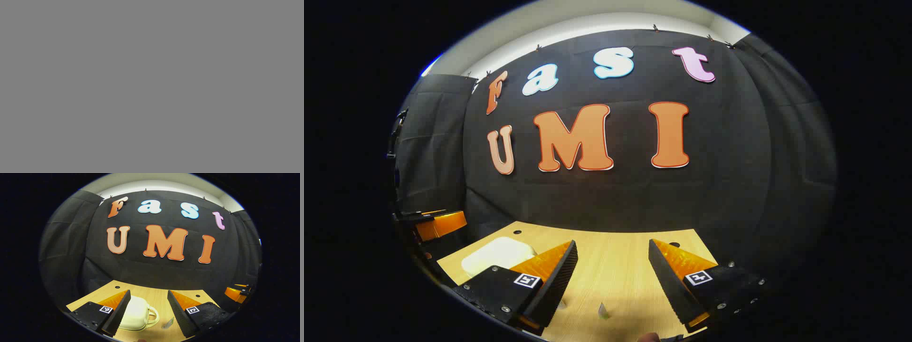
Q1. Any idea how far the small square black-and-white marker seen at 105,309 is from the point at 209,226? Use a full sentence.
A1. The Euclidean distance from the small square black-and-white marker seen at 105,309 to the point at 209,226 measures 87.6 cm.

Q2. Any idea how far the point at 170,238 is from the point at 170,248? Use a full sentence.
A2. The Euclidean distance from the point at 170,238 to the point at 170,248 measures 10.8 cm.

Q3. Any idea how far the point at 148,234 is from the point at 125,251? Use a full sentence.
A3. The Euclidean distance from the point at 148,234 to the point at 125,251 measures 29.8 cm.

Q4. Any idea how far the point at 190,275 is from the point at 154,229? Use a full sentence.
A4. The Euclidean distance from the point at 190,275 to the point at 154,229 measures 64.3 cm.

